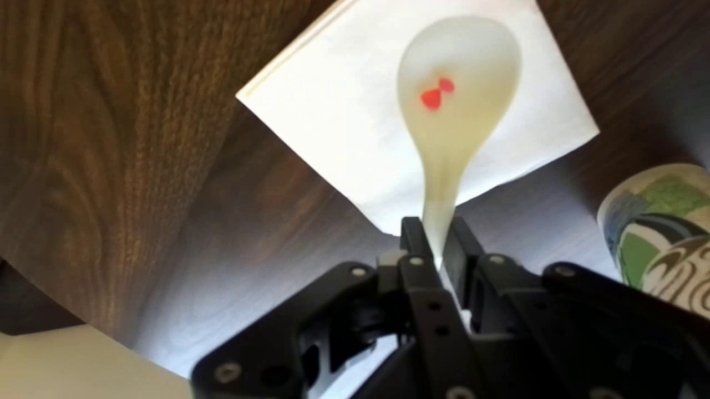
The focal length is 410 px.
- pixel (x=189, y=182)/the napkins at (x=333, y=111) farther from lens: Pixel (x=189, y=182)
- dist pixel (x=171, y=204) to the napkins at (x=333, y=111): 116 millimetres
- far object pixel (x=162, y=224) vs pixel (x=44, y=139): Pixel (x=162, y=224)
- pixel (x=171, y=204) depth beyond pixel (x=676, y=192): 42 millimetres
- distant one of pixel (x=43, y=246), pixel (x=193, y=303): Pixel (x=193, y=303)
